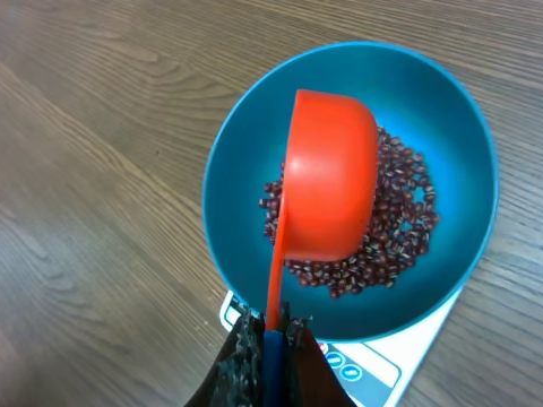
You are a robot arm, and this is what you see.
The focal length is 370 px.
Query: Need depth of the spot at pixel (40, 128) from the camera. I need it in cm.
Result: 52.6 cm
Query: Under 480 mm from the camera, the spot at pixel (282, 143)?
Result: Yes
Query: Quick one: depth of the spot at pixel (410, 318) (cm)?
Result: 17.4 cm
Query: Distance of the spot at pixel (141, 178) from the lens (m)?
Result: 0.414 m
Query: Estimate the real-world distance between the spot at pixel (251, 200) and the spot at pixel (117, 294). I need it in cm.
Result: 22.6 cm
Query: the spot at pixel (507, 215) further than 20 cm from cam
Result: Yes
